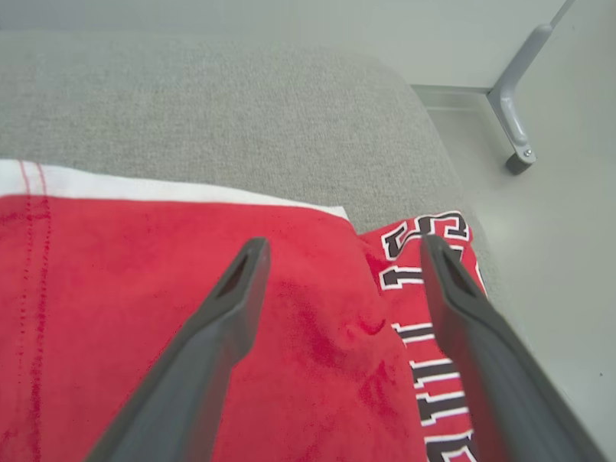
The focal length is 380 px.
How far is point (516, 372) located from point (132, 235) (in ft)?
0.409

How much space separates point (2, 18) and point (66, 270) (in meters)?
0.633

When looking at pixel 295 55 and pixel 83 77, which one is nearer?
pixel 83 77

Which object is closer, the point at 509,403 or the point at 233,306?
the point at 509,403

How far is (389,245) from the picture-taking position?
0.213 meters

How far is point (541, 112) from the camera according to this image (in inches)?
38.71

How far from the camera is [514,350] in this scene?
0.070 metres

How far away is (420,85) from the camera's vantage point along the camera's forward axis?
785 mm

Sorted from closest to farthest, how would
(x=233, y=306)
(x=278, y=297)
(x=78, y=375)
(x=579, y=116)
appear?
(x=233, y=306), (x=78, y=375), (x=278, y=297), (x=579, y=116)

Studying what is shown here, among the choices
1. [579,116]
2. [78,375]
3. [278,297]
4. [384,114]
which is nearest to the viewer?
[78,375]

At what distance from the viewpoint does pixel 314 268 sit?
15.1 cm

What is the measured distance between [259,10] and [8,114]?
45.9 centimetres

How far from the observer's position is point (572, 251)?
2.621 feet

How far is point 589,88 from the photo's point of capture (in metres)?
1.033

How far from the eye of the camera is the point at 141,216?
14.1 cm

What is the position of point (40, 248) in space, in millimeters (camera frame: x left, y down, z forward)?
(88, 6, 127)

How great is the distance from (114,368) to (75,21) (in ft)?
2.065

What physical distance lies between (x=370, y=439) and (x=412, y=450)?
0.016m

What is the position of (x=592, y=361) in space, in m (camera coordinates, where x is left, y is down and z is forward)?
(-0.538, 0.248, 0.681)

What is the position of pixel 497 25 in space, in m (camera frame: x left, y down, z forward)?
(-0.357, -0.389, 0.673)

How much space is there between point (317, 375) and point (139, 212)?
90mm

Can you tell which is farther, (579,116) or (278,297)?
(579,116)

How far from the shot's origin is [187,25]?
586 mm
